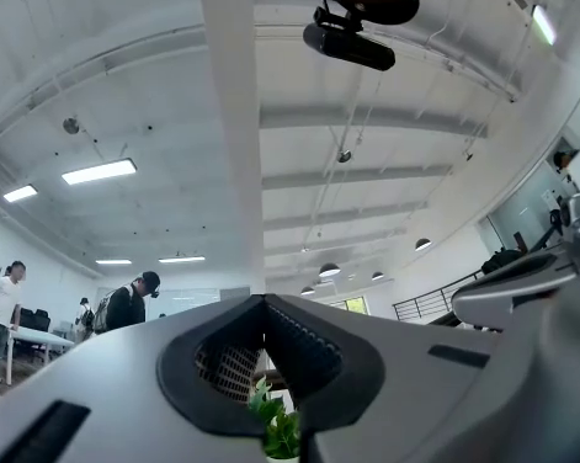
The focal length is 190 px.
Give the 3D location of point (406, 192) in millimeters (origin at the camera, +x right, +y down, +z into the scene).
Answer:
(3509, -1060, 5130)

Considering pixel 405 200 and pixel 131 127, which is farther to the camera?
pixel 405 200

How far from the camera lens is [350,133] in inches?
110.85

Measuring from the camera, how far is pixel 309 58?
1723 mm

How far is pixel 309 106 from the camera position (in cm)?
236.9

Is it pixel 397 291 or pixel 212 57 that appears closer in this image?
pixel 212 57

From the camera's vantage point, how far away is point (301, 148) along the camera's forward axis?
123.50 inches

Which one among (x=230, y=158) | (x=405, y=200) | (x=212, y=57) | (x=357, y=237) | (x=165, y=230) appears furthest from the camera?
(x=357, y=237)

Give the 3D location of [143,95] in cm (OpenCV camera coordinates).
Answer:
(-186.2, -173.6, 156.4)

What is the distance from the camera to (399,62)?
184.3cm

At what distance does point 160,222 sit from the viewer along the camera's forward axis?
4068 mm

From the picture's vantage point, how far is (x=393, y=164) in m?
3.99

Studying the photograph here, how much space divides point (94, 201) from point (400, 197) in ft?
27.04

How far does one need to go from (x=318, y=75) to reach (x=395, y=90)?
136.1 centimetres

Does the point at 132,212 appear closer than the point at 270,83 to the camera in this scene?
No

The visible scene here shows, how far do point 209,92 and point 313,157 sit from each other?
2149 mm

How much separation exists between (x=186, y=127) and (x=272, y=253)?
186.15 inches

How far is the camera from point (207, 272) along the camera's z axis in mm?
5658

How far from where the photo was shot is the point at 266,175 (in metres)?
3.58

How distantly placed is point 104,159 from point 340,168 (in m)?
4.54

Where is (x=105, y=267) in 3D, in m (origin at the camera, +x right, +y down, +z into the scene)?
(-6.226, 1.498, 4.602)

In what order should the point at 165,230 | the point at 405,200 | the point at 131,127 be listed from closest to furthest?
the point at 131,127 < the point at 165,230 < the point at 405,200

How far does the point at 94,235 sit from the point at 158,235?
7.466 ft
